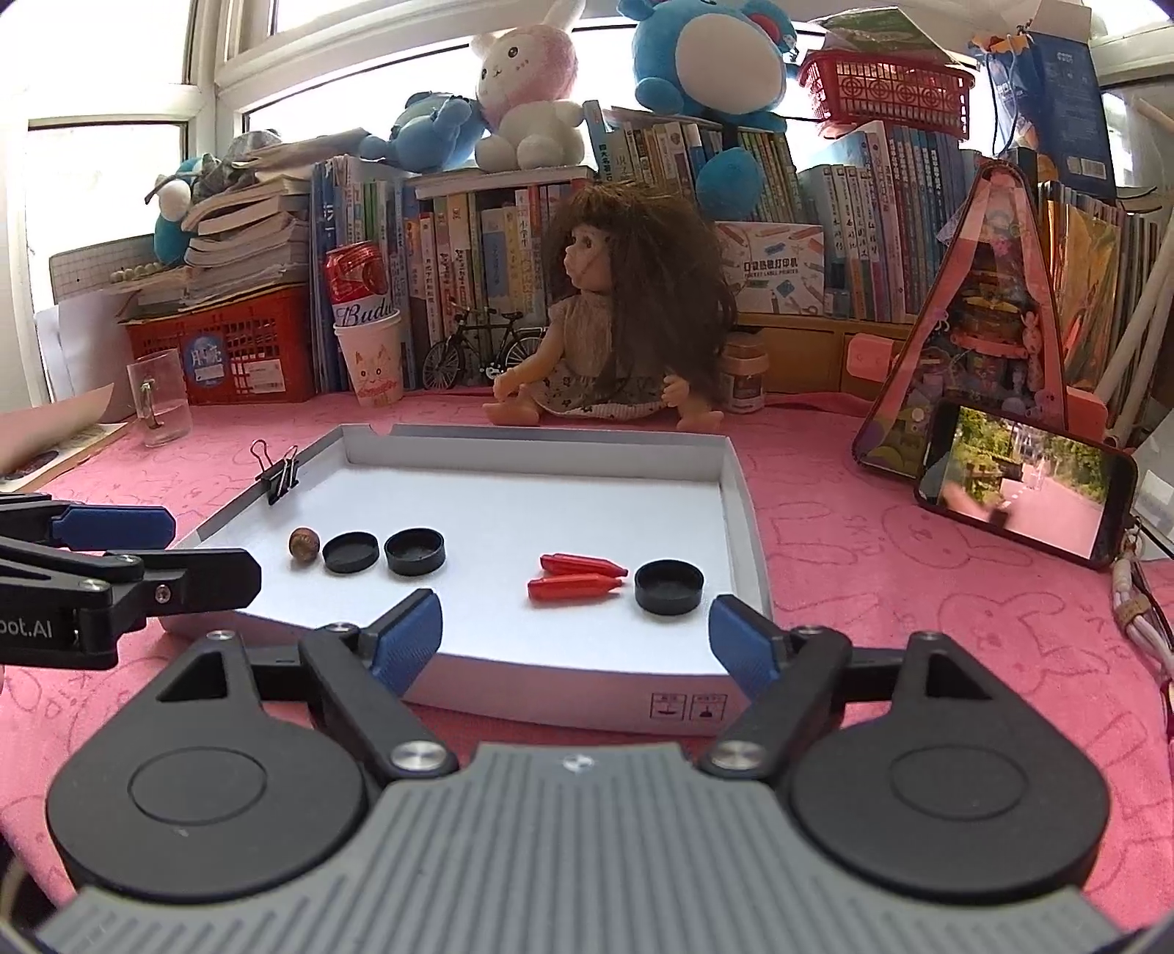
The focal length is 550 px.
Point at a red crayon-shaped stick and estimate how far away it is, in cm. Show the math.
Pixel: (560, 564)
Edges: (540, 563), (622, 567)
Size in pixels = sqrt((622 - 540)^2 + (567 - 563)^2) = 82 px
Actual size: about 4.2 cm
Distance = focal length * actual size / size in pixels = 550 * 4.2 / 82 = 28.2 cm
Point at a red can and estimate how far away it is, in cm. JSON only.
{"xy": [356, 269], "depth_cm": 51.7}
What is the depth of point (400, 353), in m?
0.586
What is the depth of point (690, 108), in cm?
52.0
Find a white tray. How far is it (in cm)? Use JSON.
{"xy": [507, 494], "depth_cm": 36.8}
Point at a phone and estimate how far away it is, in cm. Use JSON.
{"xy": [1025, 481], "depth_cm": 27.7}
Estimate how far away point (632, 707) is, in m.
0.180
